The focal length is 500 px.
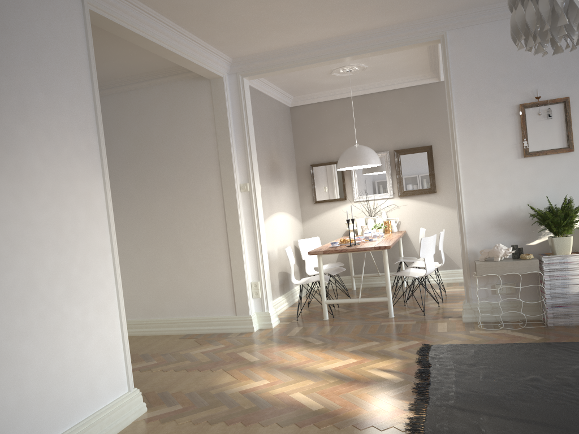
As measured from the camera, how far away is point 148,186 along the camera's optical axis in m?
5.42

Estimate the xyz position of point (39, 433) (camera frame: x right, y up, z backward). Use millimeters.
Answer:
(-1246, -1043, -2503)

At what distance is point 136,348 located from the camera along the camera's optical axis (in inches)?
196

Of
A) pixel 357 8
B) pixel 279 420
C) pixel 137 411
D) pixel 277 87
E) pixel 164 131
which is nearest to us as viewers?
pixel 279 420

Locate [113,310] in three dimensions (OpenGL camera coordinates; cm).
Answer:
(-110, -53, -313)

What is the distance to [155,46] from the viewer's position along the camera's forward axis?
3978 millimetres

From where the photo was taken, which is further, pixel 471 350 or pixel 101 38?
pixel 101 38

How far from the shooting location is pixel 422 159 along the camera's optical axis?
672 centimetres

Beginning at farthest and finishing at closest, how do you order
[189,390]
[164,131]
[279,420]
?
1. [164,131]
2. [189,390]
3. [279,420]

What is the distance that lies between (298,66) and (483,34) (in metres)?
1.72

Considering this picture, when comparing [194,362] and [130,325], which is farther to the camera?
[130,325]

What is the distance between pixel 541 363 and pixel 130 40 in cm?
373

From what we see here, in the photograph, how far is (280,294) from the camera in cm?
611

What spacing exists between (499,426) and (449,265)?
4.33 m

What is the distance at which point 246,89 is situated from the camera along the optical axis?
5.21 meters

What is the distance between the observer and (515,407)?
2.74 m

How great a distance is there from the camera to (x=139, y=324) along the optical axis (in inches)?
218

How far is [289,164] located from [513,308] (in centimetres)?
354

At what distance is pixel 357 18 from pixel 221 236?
8.06ft

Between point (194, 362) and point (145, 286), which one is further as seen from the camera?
point (145, 286)

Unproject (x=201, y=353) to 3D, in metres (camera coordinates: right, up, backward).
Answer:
(-0.80, -1.16, -4.54)

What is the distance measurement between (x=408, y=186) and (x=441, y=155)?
59 cm

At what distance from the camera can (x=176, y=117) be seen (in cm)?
527
